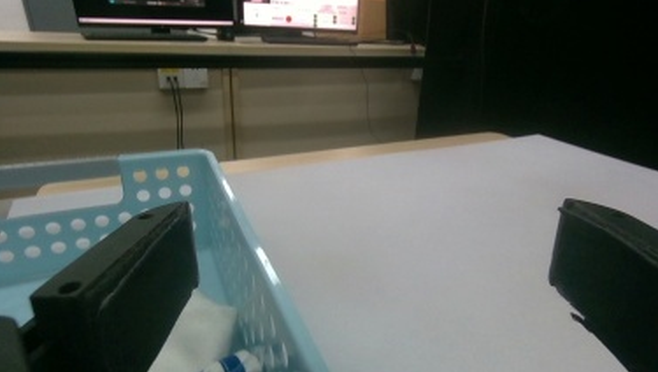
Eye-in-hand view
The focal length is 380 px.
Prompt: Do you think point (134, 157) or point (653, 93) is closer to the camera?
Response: Of the two, point (134, 157) and point (653, 93), the one nearest the camera is point (134, 157).

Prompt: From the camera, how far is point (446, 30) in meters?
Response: The image puts point (446, 30) at a depth of 1.39 m.

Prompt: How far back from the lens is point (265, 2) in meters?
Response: In camera coordinates, point (265, 2) has a depth of 1.68 m.

